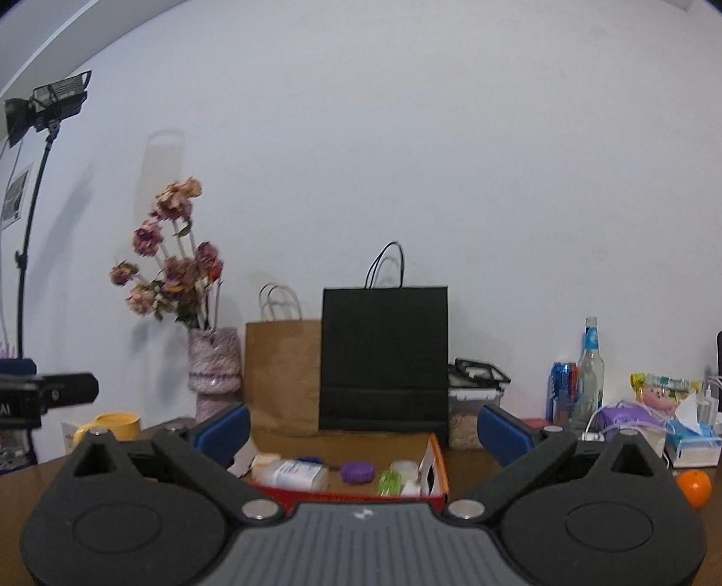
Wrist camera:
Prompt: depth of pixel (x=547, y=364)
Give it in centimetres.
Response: 70.2

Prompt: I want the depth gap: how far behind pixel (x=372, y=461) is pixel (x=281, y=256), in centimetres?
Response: 31.6

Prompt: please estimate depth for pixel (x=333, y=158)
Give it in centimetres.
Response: 84.8

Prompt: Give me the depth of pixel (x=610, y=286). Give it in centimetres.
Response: 68.5

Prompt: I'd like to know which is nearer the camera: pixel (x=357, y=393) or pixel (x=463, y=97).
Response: pixel (x=357, y=393)

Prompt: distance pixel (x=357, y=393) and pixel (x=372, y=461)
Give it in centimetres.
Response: 16.0

